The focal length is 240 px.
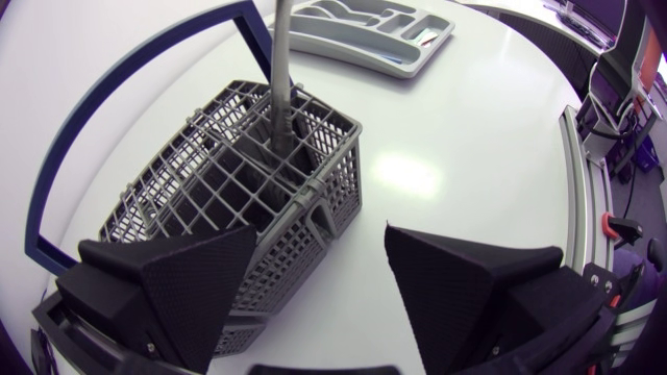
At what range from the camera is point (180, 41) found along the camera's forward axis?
0.092 m

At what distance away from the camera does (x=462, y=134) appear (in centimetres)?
27.5

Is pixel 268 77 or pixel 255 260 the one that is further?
pixel 268 77

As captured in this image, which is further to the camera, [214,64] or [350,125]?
[214,64]

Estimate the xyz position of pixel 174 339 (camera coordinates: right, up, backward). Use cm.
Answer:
(-3.8, -4.3, -4.0)

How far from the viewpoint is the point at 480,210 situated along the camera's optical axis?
0.217 m

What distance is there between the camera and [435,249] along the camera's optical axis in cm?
6.3

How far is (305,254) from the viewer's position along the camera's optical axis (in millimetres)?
180

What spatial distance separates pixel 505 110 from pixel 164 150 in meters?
0.453

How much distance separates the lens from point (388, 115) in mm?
316

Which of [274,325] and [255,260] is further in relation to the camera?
[274,325]

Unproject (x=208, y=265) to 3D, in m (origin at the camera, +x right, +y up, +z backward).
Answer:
(-0.036, -0.030, -0.064)

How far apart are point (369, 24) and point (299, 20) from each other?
0.162m

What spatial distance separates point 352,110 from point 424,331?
0.303m

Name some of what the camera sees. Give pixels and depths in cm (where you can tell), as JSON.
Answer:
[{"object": "grey utensil", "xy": [281, 94]}, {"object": "organizer", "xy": [411, 57]}, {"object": "basket", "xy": [240, 178], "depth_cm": 15.0}]

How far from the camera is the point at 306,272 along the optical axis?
203 mm

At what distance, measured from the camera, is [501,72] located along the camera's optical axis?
0.337 m

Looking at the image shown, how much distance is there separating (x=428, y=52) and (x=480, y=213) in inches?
10.89
